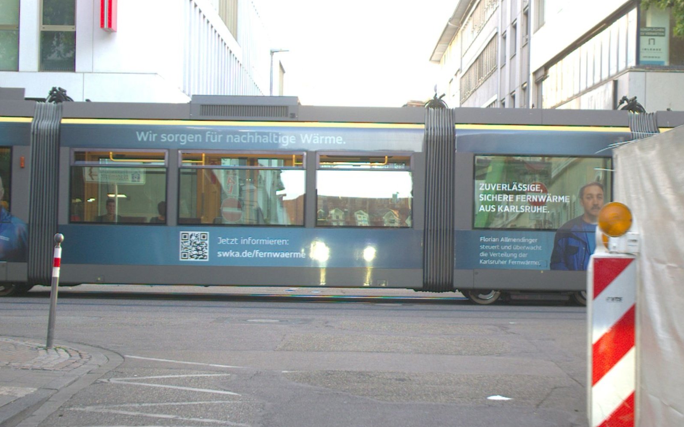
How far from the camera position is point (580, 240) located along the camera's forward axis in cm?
2439

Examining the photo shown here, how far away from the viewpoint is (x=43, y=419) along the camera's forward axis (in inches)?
432

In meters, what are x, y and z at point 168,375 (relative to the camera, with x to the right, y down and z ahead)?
(-1.64, 1.52, 13.93)

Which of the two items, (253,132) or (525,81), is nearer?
(253,132)

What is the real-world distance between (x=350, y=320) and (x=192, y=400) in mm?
9552

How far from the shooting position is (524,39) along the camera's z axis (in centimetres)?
6286

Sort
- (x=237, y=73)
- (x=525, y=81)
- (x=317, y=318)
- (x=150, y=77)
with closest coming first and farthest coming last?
(x=317, y=318), (x=150, y=77), (x=237, y=73), (x=525, y=81)

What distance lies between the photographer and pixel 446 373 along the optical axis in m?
14.4

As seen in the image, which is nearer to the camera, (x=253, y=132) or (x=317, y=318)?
(x=317, y=318)

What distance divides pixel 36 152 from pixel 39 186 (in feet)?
1.84

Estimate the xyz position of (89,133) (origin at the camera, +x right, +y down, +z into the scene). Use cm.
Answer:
(-420, -132, 2463)

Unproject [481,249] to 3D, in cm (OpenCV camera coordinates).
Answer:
(231, 59, 2445)

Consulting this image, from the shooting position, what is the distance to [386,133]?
2463cm

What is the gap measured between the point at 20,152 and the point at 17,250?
1643mm

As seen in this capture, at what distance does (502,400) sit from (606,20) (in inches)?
1165

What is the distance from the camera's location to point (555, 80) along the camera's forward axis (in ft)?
172

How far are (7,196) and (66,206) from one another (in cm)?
99

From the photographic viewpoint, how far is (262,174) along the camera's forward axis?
80.3ft

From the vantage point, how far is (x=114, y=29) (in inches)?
1383

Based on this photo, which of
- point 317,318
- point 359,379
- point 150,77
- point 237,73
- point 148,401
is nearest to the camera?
point 148,401

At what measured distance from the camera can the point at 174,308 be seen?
78.1ft

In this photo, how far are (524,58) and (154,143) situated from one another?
1582 inches

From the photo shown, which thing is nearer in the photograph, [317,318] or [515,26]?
[317,318]
